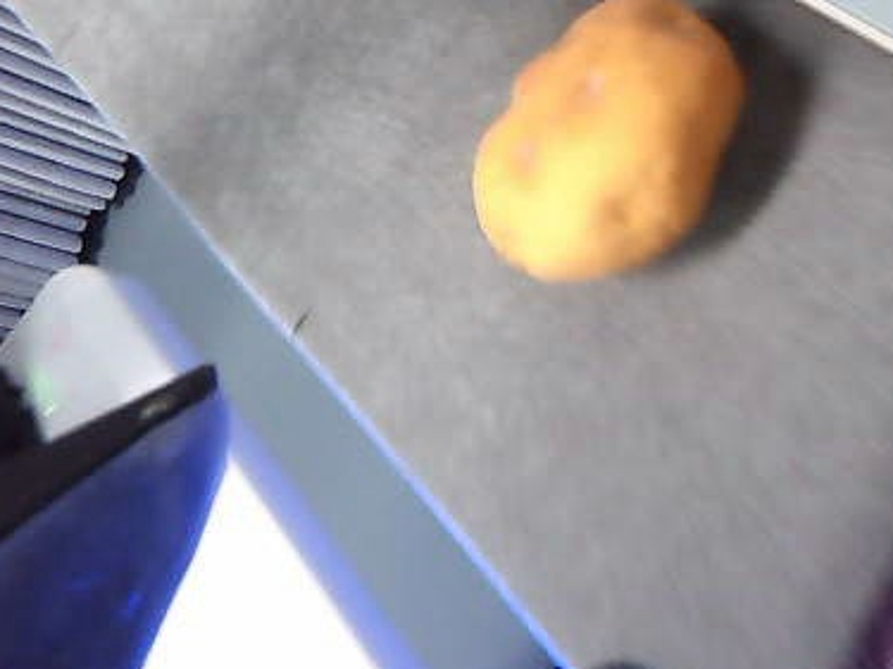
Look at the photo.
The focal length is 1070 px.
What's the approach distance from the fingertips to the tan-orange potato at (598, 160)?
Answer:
17 cm.
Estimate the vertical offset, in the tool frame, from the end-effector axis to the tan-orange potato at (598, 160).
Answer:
3 cm down.
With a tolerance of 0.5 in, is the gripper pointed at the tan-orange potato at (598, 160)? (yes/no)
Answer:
No.
